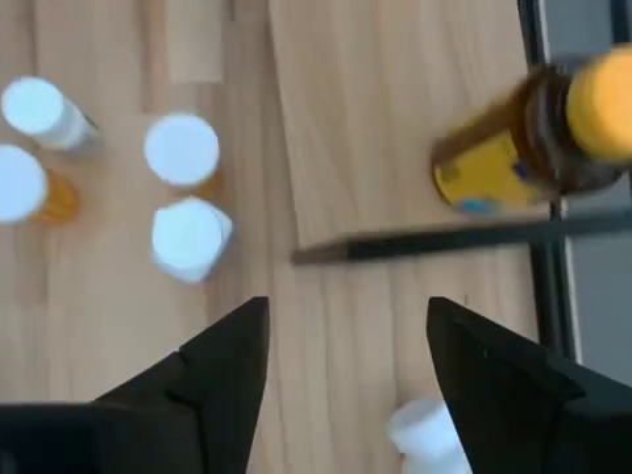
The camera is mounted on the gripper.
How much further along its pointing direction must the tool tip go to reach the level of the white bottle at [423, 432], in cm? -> ~12.9 cm
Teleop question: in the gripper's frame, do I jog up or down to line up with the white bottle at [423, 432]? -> down
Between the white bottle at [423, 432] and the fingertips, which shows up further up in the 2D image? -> the fingertips
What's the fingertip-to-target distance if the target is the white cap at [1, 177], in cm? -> ~23.8 cm
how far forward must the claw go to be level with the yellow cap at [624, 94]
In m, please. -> ~0.100 m
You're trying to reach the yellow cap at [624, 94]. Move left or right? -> right
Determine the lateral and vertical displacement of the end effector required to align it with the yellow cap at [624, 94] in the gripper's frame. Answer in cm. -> right: 12.5 cm, up: 5.0 cm
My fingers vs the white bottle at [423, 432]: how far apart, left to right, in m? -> right: 0.064 m
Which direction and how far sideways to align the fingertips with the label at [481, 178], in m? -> right: 0.090 m
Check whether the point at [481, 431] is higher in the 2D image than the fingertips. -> no
